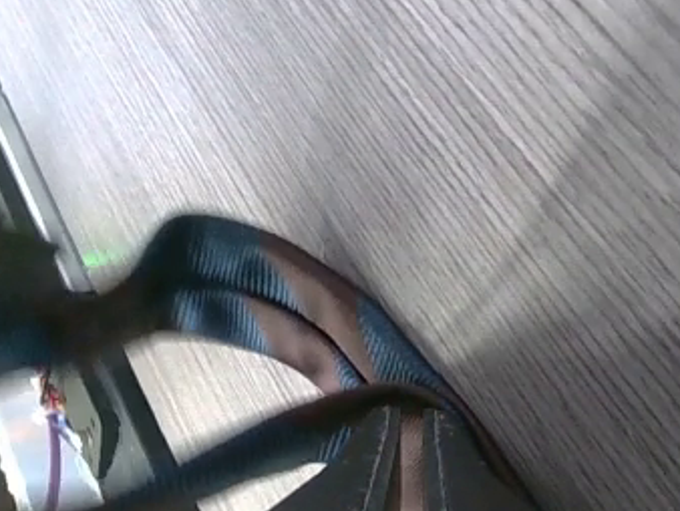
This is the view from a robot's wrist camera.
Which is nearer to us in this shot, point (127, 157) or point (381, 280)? Point (381, 280)
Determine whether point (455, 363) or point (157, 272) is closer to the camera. Point (455, 363)
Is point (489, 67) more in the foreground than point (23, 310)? Yes
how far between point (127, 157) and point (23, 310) Approx. 5.4 inches
